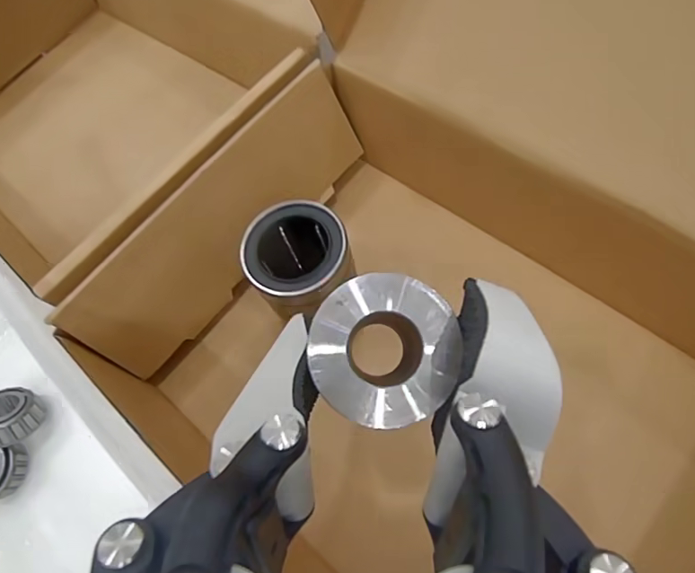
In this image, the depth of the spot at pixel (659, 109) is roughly 0.168m.
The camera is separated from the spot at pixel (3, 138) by 0.376m.
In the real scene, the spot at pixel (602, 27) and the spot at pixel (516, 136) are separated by 0.054m, point to point.
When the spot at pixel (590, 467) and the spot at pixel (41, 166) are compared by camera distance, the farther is the spot at pixel (41, 166).
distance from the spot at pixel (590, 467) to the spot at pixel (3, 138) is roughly 0.503m
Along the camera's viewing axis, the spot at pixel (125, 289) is 0.226m out.
